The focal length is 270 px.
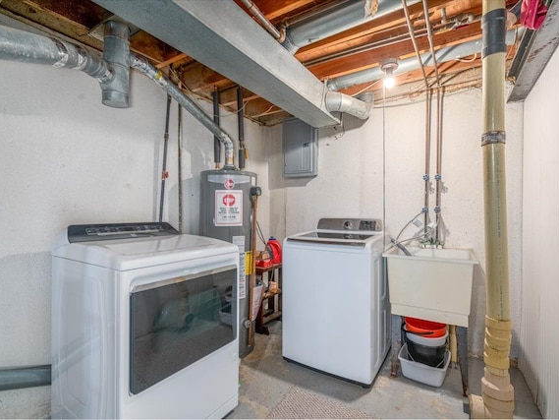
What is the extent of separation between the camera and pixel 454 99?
2.31 m

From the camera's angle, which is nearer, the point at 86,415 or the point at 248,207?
the point at 86,415

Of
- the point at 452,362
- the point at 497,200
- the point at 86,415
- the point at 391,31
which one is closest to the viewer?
the point at 497,200

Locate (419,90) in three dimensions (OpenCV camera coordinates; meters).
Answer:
(1.25, -1.07, 2.43)

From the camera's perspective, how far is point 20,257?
5.08 feet

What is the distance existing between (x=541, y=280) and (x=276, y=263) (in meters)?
2.06

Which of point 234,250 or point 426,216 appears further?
point 426,216

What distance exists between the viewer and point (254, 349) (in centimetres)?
247

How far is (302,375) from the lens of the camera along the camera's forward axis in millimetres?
2092

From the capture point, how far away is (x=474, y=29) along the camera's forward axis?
1655mm

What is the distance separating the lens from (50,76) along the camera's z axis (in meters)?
1.65

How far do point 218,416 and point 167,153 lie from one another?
1902 mm

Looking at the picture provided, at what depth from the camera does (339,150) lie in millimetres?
2878

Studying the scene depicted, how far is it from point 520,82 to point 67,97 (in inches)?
115

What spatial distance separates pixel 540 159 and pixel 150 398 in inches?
98.8

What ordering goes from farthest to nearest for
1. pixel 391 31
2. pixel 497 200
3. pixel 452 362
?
pixel 452 362 → pixel 391 31 → pixel 497 200

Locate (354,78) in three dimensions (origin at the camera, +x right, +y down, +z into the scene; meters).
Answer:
(0.61, -1.07, 2.21)

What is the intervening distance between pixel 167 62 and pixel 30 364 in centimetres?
211

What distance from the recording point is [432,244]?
2.33 metres

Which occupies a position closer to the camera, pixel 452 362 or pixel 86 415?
pixel 86 415

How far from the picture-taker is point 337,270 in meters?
1.98

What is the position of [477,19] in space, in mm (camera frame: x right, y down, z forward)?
(1116, -1072, 1525)

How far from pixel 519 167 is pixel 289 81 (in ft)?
6.20
